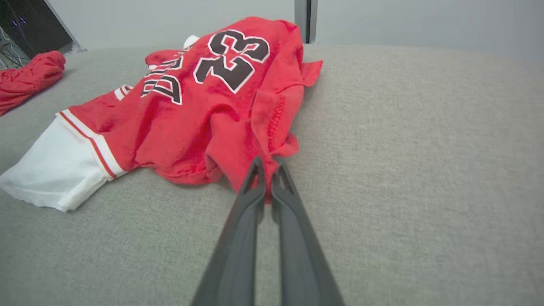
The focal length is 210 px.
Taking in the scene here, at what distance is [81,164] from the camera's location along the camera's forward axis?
0.203 m

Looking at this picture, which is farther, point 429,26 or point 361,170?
point 429,26

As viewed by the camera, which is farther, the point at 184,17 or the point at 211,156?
the point at 184,17

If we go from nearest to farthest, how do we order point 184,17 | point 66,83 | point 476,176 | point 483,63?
point 476,176
point 483,63
point 66,83
point 184,17

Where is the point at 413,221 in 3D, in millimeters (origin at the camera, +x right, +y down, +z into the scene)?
(112, 55, 161)

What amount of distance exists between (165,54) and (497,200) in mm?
383

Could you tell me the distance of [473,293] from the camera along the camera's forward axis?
127 mm

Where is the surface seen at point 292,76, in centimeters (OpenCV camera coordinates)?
(2.1, -7.5, 21.0)

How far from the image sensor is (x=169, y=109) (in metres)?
0.214

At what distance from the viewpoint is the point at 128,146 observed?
0.210 meters

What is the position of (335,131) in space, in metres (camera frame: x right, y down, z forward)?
(0.069, -0.021, 0.222)

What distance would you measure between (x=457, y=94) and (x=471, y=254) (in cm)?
19.7

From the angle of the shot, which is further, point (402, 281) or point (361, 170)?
point (361, 170)

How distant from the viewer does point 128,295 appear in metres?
0.154

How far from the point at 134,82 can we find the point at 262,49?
0.244 metres

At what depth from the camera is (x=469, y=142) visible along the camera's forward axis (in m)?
0.200

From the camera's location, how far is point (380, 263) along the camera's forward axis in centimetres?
14.7

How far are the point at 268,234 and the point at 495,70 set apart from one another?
382 mm

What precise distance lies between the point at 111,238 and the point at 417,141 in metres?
0.302

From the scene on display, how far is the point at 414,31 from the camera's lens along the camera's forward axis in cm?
54.4

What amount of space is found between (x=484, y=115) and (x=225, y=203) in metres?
0.293

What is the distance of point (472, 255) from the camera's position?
0.141 meters

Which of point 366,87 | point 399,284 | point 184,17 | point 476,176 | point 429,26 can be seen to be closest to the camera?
point 399,284
